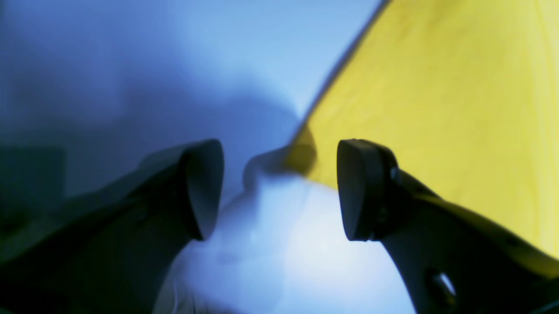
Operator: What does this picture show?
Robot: It shows a gripper's two dark fingertips close to the corner of a yellow, cloth-like item on a bluish surface.
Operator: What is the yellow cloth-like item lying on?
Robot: A blue and pale surface.
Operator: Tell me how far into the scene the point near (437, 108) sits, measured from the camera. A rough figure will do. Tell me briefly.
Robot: Somewhere near 153 millimetres.
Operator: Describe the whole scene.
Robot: Two dark gripper fingers reach in from the bottom of a blurry close-up view. Between and beyond them, a yellow item that looks like cloth lies across a surface that is blue on the left and paler near the bottom. The yellow item extends to the right side of the picture, and its corner points toward the gap between the fingers.
